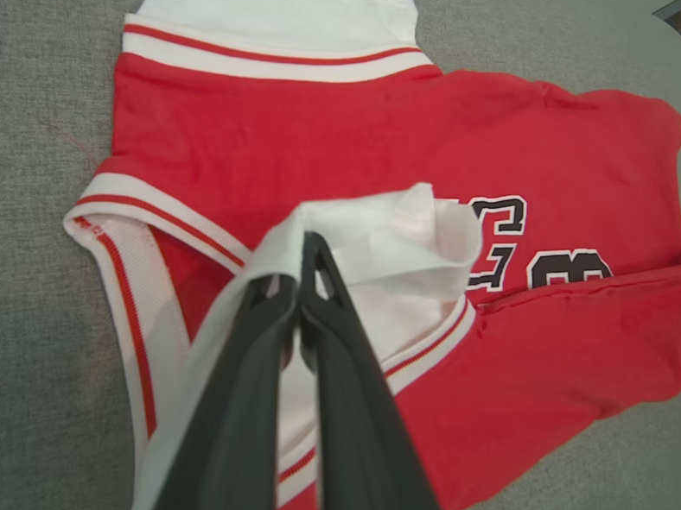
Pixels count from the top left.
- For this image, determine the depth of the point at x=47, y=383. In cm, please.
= 11.9
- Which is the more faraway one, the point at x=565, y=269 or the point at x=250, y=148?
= point at x=565, y=269
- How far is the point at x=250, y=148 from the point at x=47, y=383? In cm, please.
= 10.4
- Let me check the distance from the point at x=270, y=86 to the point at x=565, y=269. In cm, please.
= 18.3
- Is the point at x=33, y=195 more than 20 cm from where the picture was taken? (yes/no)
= No.
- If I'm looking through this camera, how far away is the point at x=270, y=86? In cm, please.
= 16.4
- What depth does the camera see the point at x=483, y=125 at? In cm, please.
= 22.5
